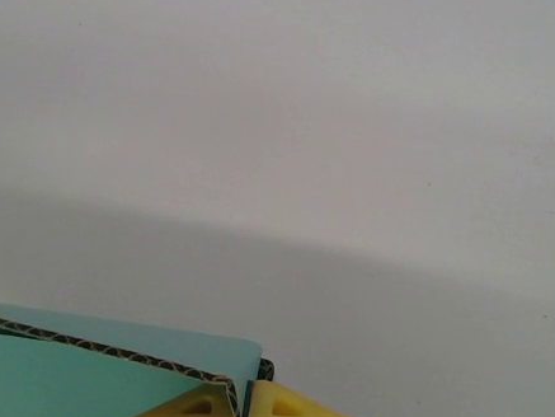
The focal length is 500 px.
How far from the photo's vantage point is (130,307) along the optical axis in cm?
22.9

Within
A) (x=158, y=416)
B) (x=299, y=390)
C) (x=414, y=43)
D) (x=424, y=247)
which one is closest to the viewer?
(x=158, y=416)

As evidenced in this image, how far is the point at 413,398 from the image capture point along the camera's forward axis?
0.199 m

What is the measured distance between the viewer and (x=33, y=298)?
235 mm

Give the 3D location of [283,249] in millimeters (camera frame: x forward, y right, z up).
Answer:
(243, 3, -20)

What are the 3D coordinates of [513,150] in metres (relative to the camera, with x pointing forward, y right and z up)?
(0.270, 0.124, 0.030)

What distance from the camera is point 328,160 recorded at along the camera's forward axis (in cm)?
27.5

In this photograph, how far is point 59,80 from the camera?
0.333m

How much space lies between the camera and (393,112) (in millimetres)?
293

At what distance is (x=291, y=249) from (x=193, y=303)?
54 mm

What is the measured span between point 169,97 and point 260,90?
0.058 metres

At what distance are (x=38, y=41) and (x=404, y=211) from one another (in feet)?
0.964

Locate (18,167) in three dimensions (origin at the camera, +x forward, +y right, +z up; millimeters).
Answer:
(287, -155, 25)

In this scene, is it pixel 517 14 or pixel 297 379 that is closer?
pixel 297 379

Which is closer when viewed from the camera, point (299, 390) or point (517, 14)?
point (299, 390)

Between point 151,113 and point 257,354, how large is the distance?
0.169 metres

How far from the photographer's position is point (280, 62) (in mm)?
326

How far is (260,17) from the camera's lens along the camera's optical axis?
0.357 metres

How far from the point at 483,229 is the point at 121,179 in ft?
0.627

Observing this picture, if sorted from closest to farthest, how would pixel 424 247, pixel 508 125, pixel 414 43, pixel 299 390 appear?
pixel 299 390, pixel 424 247, pixel 508 125, pixel 414 43

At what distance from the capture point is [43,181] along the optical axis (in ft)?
0.916

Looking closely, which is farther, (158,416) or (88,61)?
(88,61)

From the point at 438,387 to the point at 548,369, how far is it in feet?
0.145
